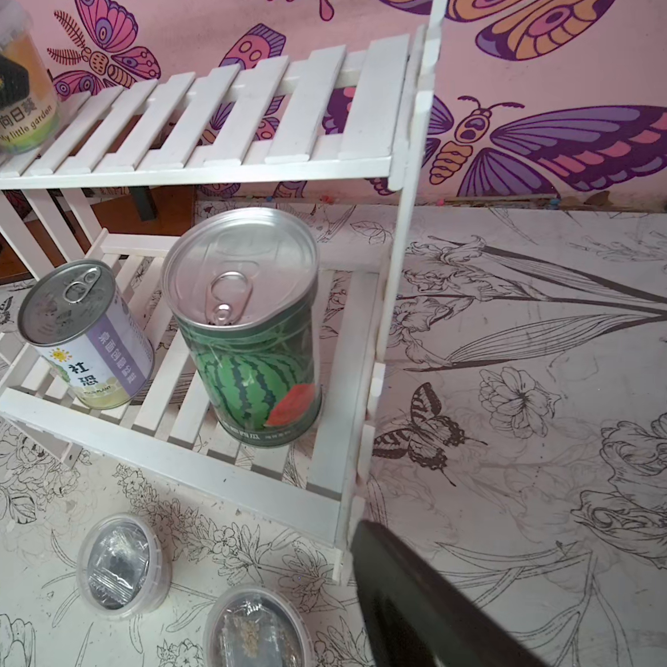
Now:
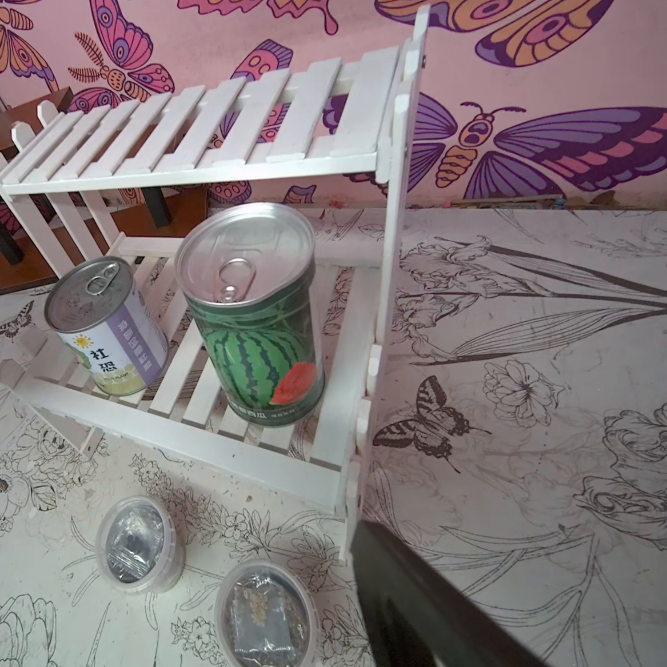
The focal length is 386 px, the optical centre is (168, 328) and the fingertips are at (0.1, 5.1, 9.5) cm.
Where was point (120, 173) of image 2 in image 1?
[100, 170]
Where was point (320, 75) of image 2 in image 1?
[323, 64]
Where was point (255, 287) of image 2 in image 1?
[252, 306]
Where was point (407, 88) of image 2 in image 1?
[429, 84]
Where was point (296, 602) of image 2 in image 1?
[289, 630]
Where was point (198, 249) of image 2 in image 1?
[188, 258]
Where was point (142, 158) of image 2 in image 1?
[124, 153]
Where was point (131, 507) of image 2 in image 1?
[114, 525]
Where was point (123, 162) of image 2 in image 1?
[104, 157]
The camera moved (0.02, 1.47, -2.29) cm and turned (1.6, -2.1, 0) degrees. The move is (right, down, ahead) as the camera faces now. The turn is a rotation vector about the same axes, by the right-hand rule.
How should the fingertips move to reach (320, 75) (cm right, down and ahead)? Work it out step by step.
Same point in image 1: (323, 64)
Lens distortion: small
Without the rotation = (323, 64) rotated by (-1.6, 2.1, 0) degrees = (337, 76)
Disparity in x = 337 - 320 = 17 px
Pixels from centre = 337 - 168 = 169 px
Depth = (focal length × move right - pixels from centre × move ahead) / disparity = (386 × 0.02 - 169 × (-2.29)) / 17 = (7.72 - (-387.01)) / 17 = 394.73 / 17 = 23.2 cm
Right of the camera ≈ 9.2 cm
Down from the camera ≈ -14.2 cm
Offset = (right, down, depth) - fingertips = (9.2, -14.2, 23.2) - (0.1, 5.1, 9.5) = (9.1, -19.3, 13.7) cm
Is that point where the fingertips would close? no
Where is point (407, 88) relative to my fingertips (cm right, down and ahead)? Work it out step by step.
Same point in image 1: (429, 84)
Lens distortion: small
Without the rotation = (429, 84) rotated by (-1.6, 2.1, 0) degrees = (445, 93)
Disparity in x = 445 - 407 = 38 px
Pixels from centre = 445 - 168 = 277 px
Depth = (focal length × move right - pixels from centre × move ahead) / disparity = (386 × 0.02 - 277 × (-2.29)) / 38 = (7.72 - (-634.33)) / 38 = 642.05 / 38 = 16.9 cm
Right of the camera ≈ 10.5 cm
Down from the camera ≈ -9.8 cm
Offset = (right, down, depth) - fingertips = (10.5, -9.8, 16.9) - (0.1, 5.1, 9.5) = (10.4, -14.9, 7.4) cm
Is that point where the fingertips would close? no
